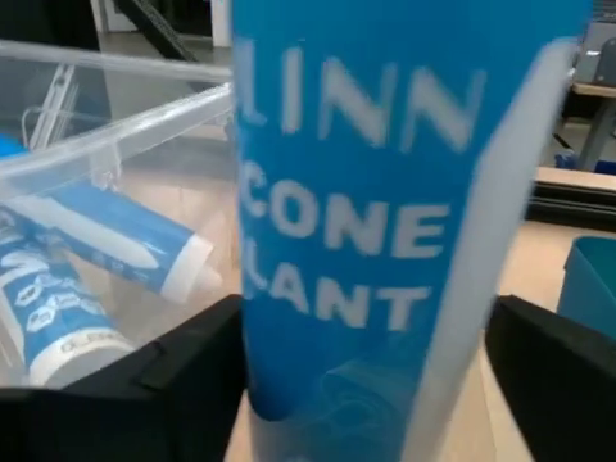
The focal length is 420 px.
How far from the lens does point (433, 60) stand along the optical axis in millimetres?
48

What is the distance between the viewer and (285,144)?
59 millimetres

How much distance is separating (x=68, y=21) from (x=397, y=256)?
19.63 inches

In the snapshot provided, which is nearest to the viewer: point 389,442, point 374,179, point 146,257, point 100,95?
point 374,179

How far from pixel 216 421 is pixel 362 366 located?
3.0 centimetres

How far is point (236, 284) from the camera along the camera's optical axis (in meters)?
0.307

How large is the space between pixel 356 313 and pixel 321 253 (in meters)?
0.012

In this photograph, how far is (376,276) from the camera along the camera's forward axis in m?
0.064

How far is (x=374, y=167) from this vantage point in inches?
2.20

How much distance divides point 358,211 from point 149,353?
42mm

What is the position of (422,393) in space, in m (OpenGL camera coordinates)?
(0.022, -0.031, -0.078)

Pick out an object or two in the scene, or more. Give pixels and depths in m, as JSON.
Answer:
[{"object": "upright blue tube", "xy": [352, 257], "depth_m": 0.063}]

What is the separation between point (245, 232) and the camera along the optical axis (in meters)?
0.073

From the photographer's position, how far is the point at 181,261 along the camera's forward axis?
22.0 cm

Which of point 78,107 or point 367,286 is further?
point 78,107

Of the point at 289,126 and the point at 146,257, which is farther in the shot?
the point at 146,257

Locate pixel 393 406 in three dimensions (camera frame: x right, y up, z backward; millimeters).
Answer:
(17, -34, -79)

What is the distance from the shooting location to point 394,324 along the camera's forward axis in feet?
0.225
